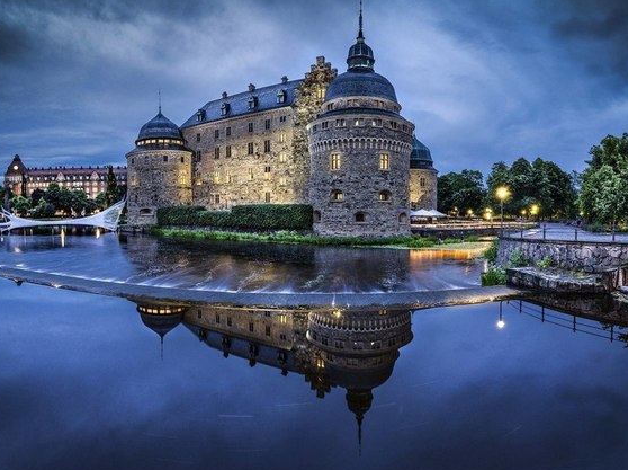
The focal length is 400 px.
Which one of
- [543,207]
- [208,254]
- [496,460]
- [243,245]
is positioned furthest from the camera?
[543,207]

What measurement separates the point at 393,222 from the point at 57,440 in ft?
110

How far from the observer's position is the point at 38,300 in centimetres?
1296

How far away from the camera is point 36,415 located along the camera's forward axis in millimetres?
5736

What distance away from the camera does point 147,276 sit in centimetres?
1674

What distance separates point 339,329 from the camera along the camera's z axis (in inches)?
373

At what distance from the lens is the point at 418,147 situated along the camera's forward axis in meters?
59.4

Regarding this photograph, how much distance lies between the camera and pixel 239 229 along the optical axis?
143 ft

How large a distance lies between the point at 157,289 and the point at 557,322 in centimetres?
1225

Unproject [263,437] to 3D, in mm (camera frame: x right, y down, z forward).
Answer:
(-648, 2625, 5172)

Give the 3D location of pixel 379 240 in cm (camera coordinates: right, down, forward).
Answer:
(561, 47, 3369)

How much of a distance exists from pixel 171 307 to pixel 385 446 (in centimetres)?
839

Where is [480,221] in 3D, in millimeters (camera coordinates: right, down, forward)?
(23617, -1933, 55996)

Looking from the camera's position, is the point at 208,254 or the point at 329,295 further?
the point at 208,254

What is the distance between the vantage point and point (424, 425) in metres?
5.40

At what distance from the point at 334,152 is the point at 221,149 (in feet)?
75.3

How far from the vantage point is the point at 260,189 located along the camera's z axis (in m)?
49.7

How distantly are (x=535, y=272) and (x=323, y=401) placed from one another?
447 inches

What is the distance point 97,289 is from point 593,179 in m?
39.9

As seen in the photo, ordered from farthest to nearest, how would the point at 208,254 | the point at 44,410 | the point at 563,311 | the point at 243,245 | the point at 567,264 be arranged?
the point at 243,245, the point at 208,254, the point at 567,264, the point at 563,311, the point at 44,410

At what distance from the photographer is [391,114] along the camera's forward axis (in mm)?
36489

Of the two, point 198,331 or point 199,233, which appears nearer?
point 198,331
